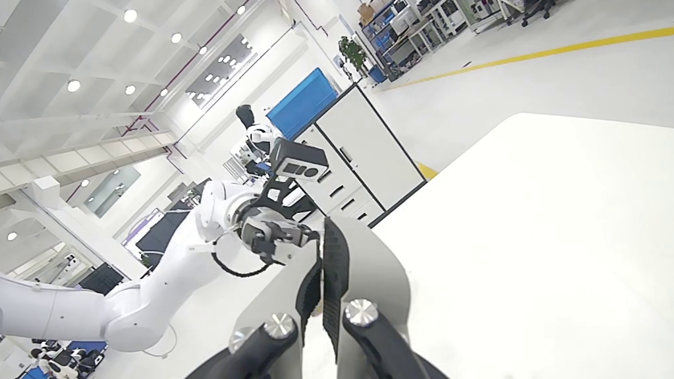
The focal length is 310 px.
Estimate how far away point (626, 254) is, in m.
0.267
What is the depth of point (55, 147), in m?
5.196
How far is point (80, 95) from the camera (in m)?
4.865
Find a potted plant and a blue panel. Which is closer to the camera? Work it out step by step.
Potted plant: at (352, 56), depth ≈ 613.6 cm
Blue panel: at (304, 95), depth ≈ 238.1 cm
Depths: 238.1 < 613.6
Closer: blue panel
